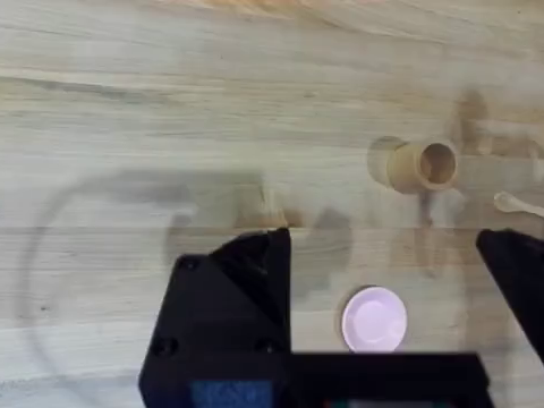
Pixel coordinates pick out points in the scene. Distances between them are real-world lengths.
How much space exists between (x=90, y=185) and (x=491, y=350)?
50.3 centimetres

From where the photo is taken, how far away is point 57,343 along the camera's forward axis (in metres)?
0.395

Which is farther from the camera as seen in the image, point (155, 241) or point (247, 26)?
point (247, 26)

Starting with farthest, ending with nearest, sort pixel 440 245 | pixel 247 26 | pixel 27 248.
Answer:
pixel 440 245, pixel 247 26, pixel 27 248

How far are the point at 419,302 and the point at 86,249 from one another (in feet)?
1.213

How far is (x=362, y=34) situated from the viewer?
1.568 ft

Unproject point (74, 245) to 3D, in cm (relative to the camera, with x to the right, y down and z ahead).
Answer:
(-18.7, 3.9, 40.2)

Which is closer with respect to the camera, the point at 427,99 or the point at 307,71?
the point at 307,71

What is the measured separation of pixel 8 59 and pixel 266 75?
24.4cm

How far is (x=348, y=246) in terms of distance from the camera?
1.525 feet

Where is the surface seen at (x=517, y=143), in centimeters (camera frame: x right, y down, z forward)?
(32.0, -7.9, 52.3)

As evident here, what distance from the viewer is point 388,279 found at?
47.5 cm

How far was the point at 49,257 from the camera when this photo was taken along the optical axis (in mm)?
396

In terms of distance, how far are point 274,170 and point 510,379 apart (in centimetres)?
40.1

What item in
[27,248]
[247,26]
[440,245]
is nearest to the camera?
[27,248]

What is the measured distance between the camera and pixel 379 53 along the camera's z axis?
1.582ft

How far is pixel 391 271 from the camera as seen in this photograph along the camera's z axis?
47.6 cm

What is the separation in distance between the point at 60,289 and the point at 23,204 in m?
0.086

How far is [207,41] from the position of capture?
17.21 inches

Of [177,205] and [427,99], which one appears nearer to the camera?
[177,205]

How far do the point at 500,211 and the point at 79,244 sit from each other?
0.488m

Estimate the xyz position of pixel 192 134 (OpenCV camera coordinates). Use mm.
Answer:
(-82, -72, 430)

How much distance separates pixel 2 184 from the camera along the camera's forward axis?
39.0 centimetres
